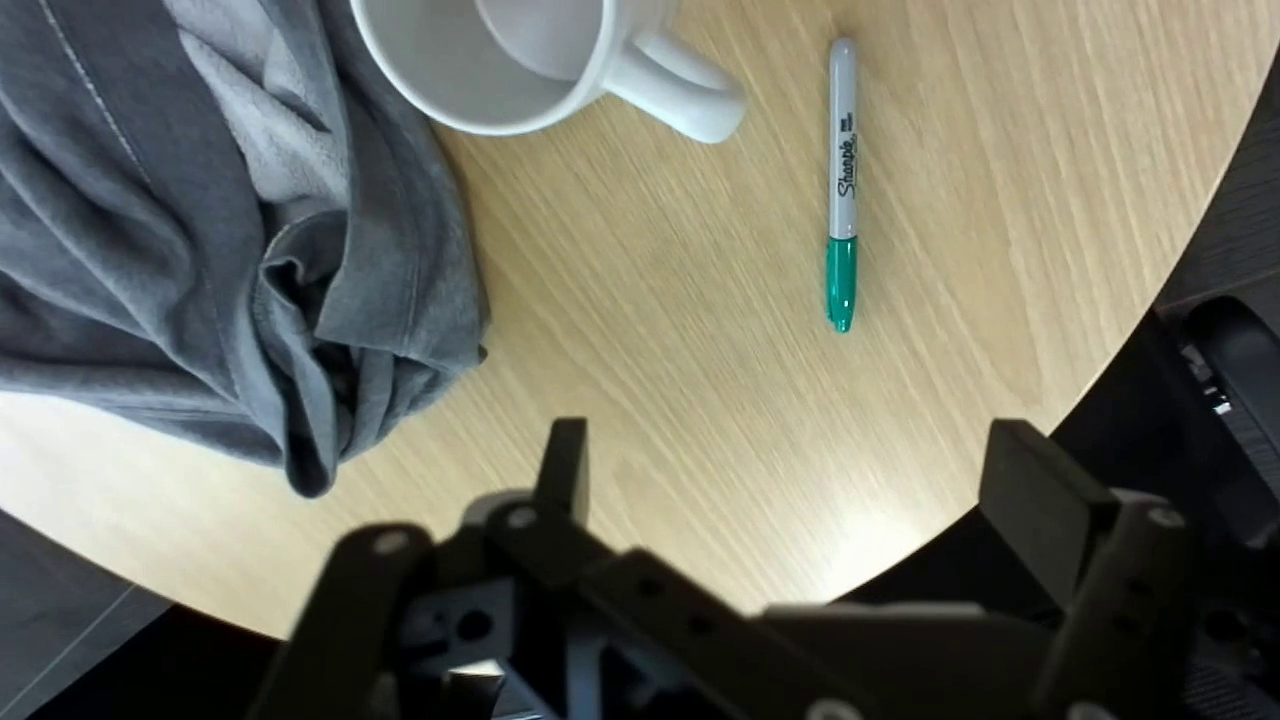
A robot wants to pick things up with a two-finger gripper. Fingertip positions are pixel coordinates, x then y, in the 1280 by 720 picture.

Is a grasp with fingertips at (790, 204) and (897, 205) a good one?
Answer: Yes

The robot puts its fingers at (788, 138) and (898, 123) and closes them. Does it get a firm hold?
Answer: No

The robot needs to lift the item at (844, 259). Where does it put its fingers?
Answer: [[805, 204], [880, 198]]

